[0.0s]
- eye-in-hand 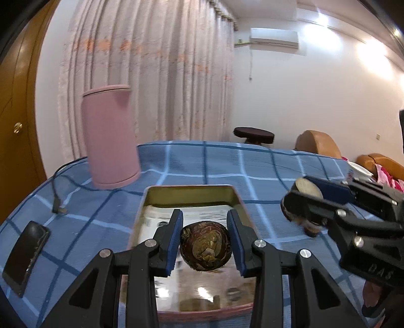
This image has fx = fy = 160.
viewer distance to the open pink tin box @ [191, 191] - 10.5 inches
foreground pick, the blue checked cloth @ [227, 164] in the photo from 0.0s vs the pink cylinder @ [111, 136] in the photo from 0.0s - the pink cylinder
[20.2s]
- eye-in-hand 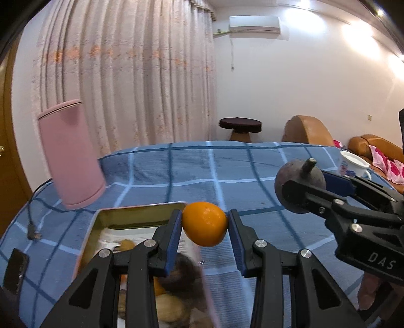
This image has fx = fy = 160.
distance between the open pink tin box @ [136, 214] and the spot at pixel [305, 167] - 8.9 inches
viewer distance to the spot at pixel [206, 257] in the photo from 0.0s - 3.6 inches
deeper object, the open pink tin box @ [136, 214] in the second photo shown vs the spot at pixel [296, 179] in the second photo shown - the open pink tin box @ [136, 214] in the second photo shown
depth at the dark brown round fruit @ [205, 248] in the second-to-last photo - 3.6 inches
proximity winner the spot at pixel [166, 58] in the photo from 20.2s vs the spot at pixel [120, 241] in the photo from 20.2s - the spot at pixel [120, 241] in the photo from 20.2s
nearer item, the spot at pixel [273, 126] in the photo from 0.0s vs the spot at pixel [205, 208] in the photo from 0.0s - the spot at pixel [205, 208] in the photo from 0.0s
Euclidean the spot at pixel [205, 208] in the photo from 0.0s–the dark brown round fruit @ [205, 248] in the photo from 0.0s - 7.2 inches
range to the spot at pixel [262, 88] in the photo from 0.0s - 85.6 inches
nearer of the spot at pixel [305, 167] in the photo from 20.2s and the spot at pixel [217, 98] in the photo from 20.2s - the spot at pixel [305, 167] in the photo from 20.2s
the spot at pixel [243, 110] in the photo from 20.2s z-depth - 93.3 inches
